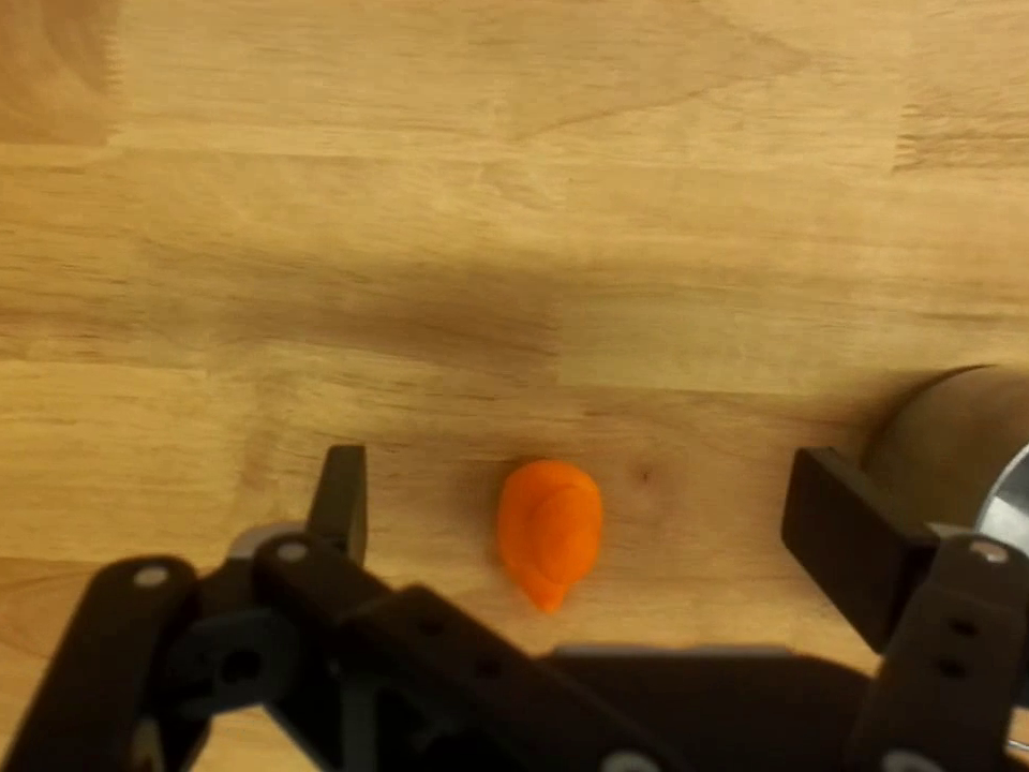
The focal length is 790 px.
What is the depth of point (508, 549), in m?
0.279
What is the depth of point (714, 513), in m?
0.290
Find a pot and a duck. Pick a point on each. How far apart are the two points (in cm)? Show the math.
Pot: at (951, 441), depth ≈ 24.4 cm
Duck: at (552, 530), depth ≈ 26.6 cm
Offset across the image ≈ 12.4 cm
Depth offset = 26.6 − 24.4 = 2.2 cm
Straight-line distance = √(offset across the image² + depth offset²) = √(12.4² + 2.2²) = 12.6 cm
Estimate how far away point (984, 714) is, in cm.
7.6
